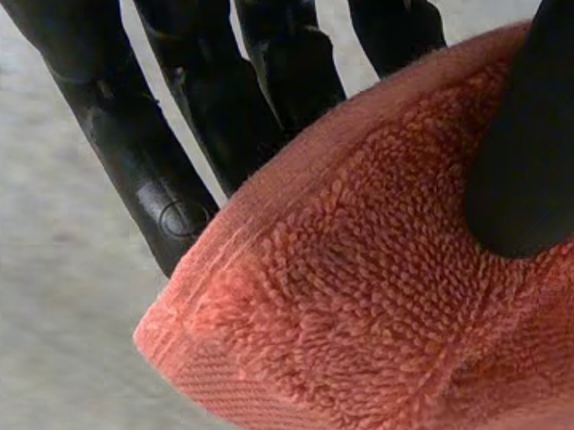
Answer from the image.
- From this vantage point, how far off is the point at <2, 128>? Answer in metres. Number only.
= 0.649
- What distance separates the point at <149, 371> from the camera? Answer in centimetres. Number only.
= 59.2
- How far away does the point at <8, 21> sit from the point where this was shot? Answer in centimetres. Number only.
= 69.3
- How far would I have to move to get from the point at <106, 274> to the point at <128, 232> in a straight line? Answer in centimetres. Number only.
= 4.7
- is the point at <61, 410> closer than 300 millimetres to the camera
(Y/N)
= N
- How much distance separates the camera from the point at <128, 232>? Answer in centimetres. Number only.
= 63.8
